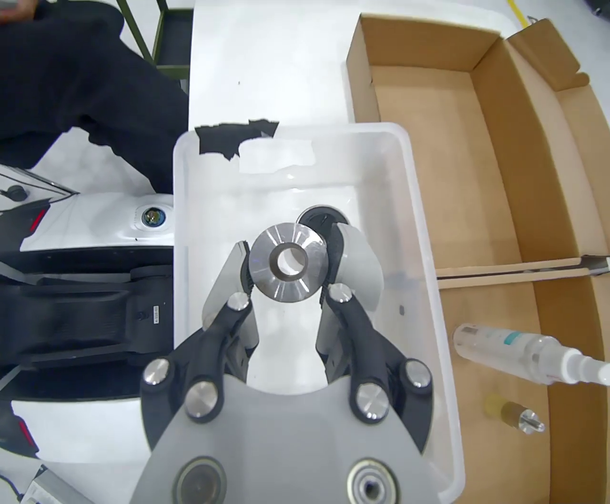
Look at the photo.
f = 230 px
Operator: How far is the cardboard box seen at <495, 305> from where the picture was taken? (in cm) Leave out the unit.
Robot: 26
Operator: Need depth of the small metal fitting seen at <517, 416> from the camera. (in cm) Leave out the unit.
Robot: 20
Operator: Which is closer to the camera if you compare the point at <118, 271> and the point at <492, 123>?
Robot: point at <492, 123>
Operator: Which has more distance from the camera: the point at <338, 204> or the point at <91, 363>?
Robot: point at <91, 363>
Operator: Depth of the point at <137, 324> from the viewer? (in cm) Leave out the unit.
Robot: 52
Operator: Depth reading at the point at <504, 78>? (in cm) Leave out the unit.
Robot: 28
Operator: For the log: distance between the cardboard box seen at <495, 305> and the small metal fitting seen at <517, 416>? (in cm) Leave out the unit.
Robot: 12
